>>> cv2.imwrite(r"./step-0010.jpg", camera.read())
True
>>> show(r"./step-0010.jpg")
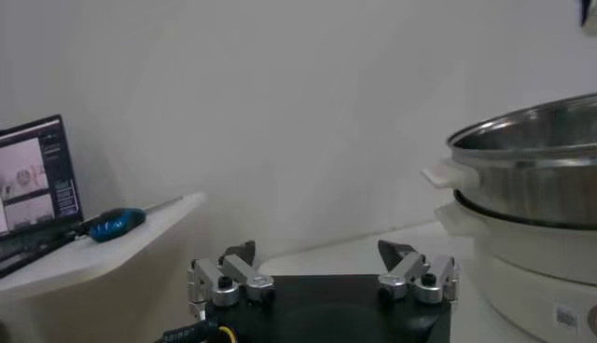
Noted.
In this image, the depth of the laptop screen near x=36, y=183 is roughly 67.8 cm.
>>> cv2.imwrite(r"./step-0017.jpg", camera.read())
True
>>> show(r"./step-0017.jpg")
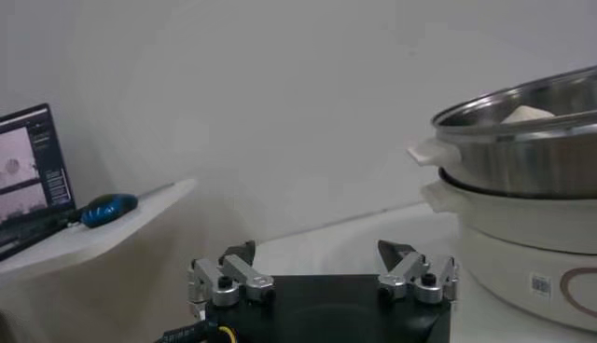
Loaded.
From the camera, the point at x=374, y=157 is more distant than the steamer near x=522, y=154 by 41.9 cm.
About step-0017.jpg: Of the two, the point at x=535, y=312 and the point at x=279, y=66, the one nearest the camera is the point at x=535, y=312.
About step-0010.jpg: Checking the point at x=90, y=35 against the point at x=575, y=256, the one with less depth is the point at x=575, y=256.
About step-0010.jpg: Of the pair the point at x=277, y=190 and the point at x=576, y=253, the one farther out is the point at x=277, y=190.
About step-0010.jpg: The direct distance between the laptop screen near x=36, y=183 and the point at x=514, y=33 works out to 105.6 cm.
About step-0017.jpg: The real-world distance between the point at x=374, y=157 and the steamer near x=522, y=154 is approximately 42.1 cm.
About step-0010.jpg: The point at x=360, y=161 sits 68.2 cm from the camera.
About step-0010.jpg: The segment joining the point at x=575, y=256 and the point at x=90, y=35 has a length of 92.0 cm.
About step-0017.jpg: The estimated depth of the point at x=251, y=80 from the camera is 67.3 cm.
